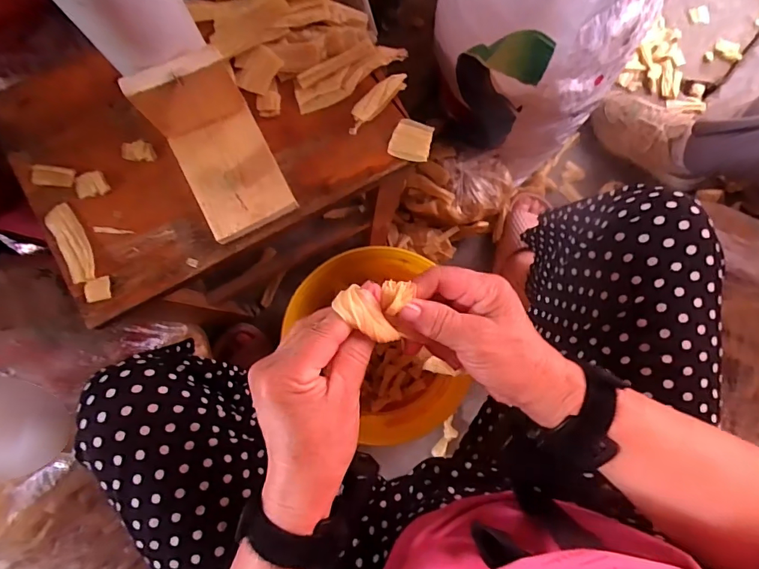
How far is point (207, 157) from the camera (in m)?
0.335
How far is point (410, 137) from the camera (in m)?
0.412
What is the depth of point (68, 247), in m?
0.392
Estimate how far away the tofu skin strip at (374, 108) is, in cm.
41.4
